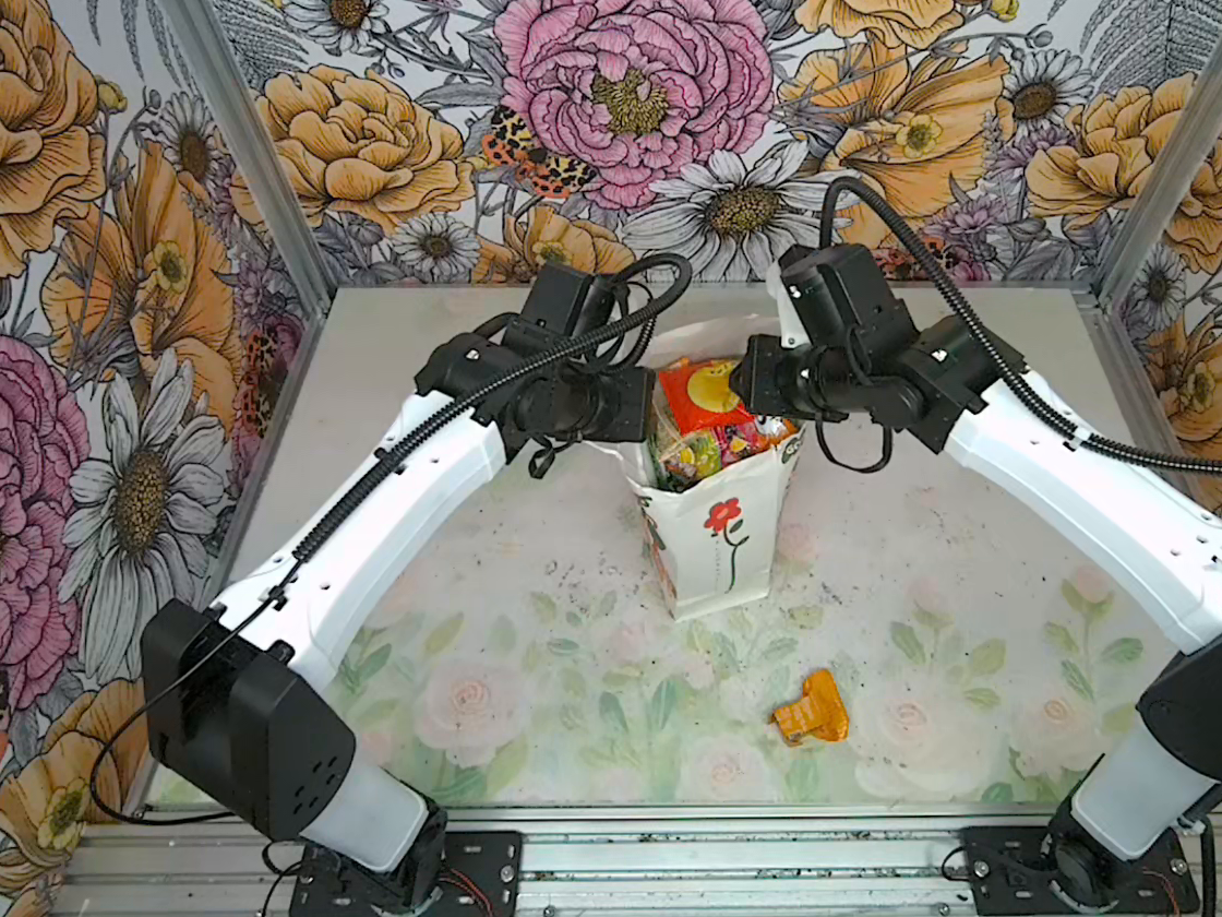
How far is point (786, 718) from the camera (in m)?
0.828
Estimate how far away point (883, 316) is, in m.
0.582
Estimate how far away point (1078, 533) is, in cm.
50.1
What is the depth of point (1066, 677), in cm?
87.8
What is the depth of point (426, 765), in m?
0.813
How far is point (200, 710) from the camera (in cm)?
45.2
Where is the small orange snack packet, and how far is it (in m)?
(819, 714), 0.838 m
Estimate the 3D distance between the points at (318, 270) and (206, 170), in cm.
25.0
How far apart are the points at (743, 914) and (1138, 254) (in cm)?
100.7
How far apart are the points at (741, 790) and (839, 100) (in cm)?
79.3
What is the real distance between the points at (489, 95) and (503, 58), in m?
0.054
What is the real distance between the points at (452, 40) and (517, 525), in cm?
57.3
